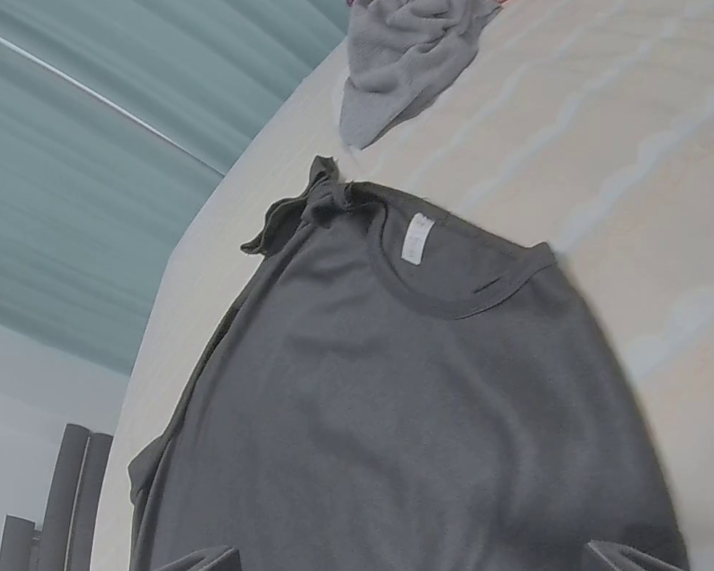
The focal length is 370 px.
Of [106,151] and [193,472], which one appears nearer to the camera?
[193,472]

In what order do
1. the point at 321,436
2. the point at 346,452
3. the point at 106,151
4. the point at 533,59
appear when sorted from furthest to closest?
the point at 106,151 > the point at 533,59 > the point at 321,436 > the point at 346,452

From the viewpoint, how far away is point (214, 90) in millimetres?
1479

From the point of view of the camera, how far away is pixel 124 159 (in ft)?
5.168

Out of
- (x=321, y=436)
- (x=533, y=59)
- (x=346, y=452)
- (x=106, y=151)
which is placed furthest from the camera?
(x=106, y=151)

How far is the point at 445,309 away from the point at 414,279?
0.135ft

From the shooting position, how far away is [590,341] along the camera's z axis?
0.443ft

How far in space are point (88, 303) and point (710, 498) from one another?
2568mm

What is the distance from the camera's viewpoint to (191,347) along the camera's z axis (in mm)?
587

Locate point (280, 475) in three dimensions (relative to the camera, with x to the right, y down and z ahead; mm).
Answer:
(-57, 131, 242)

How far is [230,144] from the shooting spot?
64.31 inches

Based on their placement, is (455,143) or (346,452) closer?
(346,452)

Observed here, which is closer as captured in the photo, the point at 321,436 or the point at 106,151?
the point at 321,436

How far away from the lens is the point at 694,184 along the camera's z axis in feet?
0.438

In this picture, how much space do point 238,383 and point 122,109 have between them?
1631 millimetres

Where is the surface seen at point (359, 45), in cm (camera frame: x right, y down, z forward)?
(-0.3, -26.3, 38.8)

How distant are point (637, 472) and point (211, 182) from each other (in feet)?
6.182

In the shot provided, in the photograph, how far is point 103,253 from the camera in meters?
1.834

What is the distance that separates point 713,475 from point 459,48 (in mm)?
410

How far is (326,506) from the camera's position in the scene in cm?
19.6

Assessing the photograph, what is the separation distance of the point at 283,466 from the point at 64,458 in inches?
95.09

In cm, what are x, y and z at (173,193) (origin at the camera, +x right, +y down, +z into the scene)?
(-86.0, -45.4, 171.9)

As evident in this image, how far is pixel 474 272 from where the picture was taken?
20.9 centimetres
